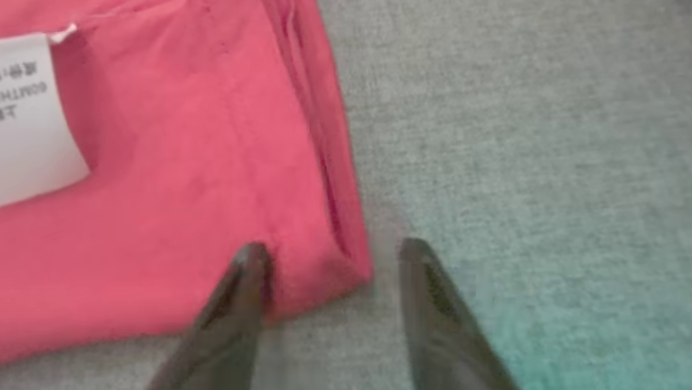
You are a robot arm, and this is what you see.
camera to the point at (x=421, y=34) distance pls approx. 134 millimeters
More than 200 millimeters between the camera and the point at (x=209, y=91)? no
The point at (x=398, y=348): less than 57 millimeters from camera? no
